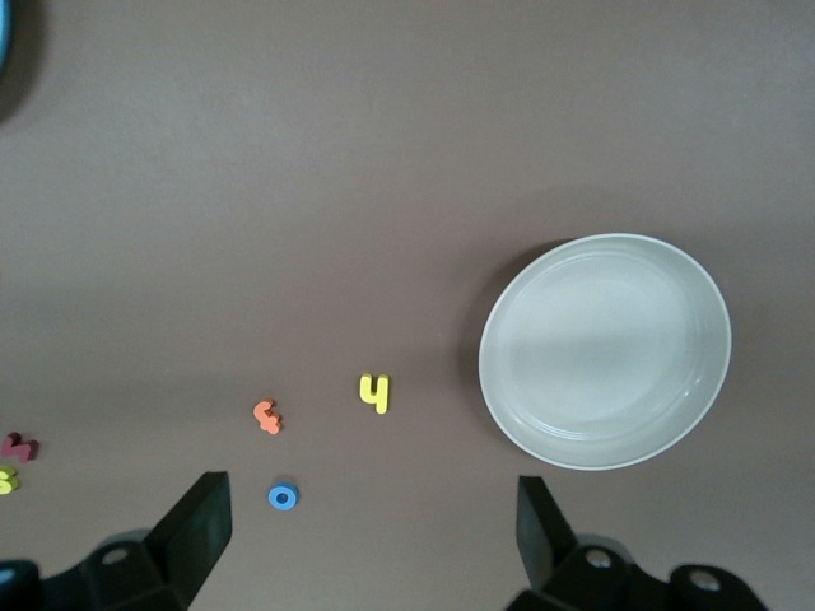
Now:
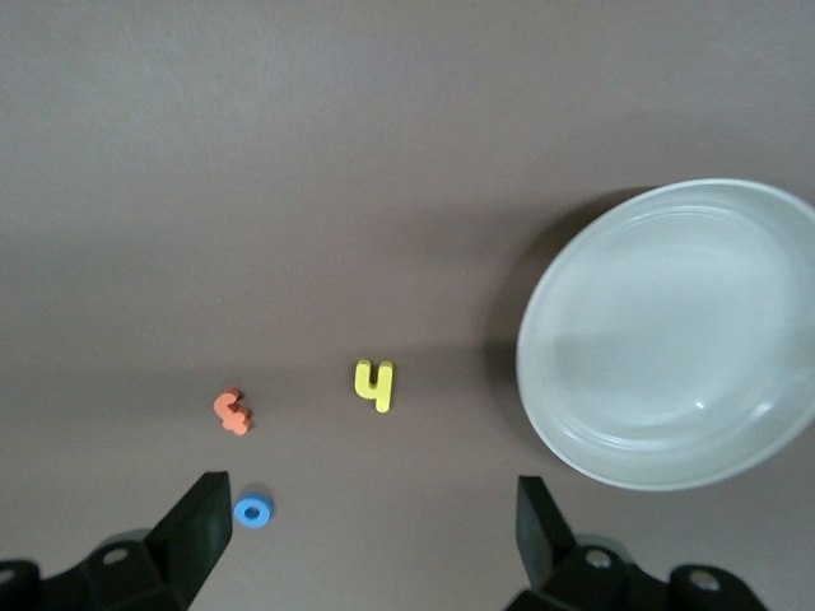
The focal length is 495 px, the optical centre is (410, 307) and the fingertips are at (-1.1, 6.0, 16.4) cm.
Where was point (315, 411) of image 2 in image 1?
[330, 414]
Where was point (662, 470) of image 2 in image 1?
[601, 454]
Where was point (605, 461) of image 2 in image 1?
[554, 448]
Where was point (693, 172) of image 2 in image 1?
[604, 227]
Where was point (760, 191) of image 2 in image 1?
[650, 242]
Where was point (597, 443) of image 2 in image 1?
[547, 434]
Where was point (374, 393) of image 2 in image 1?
[374, 399]
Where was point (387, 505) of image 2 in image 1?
[389, 491]
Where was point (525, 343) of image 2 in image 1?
[485, 355]
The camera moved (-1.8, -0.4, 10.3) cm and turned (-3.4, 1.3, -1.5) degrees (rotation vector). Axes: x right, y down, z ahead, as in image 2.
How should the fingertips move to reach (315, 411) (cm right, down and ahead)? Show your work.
In image 1: (330, 414)
Lens distortion: small
Without the rotation = (330, 414) rotated by (3.4, -1.3, 1.5) degrees = (317, 382)
Parallax in y = 382 - 411 = -29 px
Pixels from centre = 382 - 307 = 75 px
Depth = (focal length * move down - pixels from centre * move ahead) / parallax = (495 * (-0.4) - 75 * 10.3) / (-29) = (-198 - 772.5) / (-29) = -970.5 / (-29) = 33.5 cm
Right of the camera = (x - centre x) * depth / focal length = (315 - 410) * 33.5 / 495 = -6.4 cm
Down from the camera = (y - centre y) * depth / focal length = (411 - 307) * 33.5 / 495 = 7.0 cm
From the fingertips = (right, down, depth) - fingertips = (-6.4, 7.0, 33.5) - (-1.1, 6.0, 16.4) = (-5.3, 1.0, 17.1) cm
Is that point where the fingertips would close? no
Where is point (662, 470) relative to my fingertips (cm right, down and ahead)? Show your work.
In image 1: (601, 454)
Lens distortion: small
Without the rotation = (601, 454) rotated by (3.4, -1.3, 1.5) degrees = (582, 426)
Parallax in x = 582 - 662 = -80 px
Pixels from centre = 582 - 410 = 172 px
Depth = (focal length * move right - pixels from centre * move ahead) / parallax = (495 * (-1.8) - 172 * 10.3) / (-80) = (-891 - 1771.6) / (-80) = -2662.6 / (-80) = 33.3 cm
Right of the camera ~ 17.2 cm
Down from the camera ~ 11.1 cm
From the fingertips = (right, down, depth) - fingertips = (17.2, 11.1, 33.3) - (-1.1, 6.0, 16.4) = (18.3, 5.1, 16.9) cm
Is that point where the fingertips would close? no
